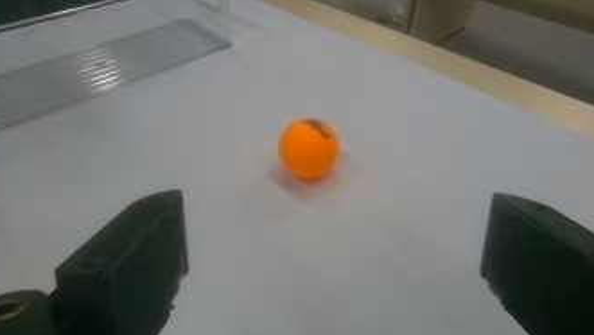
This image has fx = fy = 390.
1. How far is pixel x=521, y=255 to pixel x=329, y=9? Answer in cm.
It comes to 53.1 centimetres.
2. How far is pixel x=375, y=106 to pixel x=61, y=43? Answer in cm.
It comes to 25.8 centimetres.
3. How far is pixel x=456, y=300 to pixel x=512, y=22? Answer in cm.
It comes to 246.4 centimetres.
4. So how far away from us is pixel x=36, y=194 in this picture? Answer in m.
About 0.255 metres from the camera.
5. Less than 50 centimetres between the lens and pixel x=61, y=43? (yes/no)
Yes
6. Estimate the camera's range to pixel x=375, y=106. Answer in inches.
That's 13.6 inches.
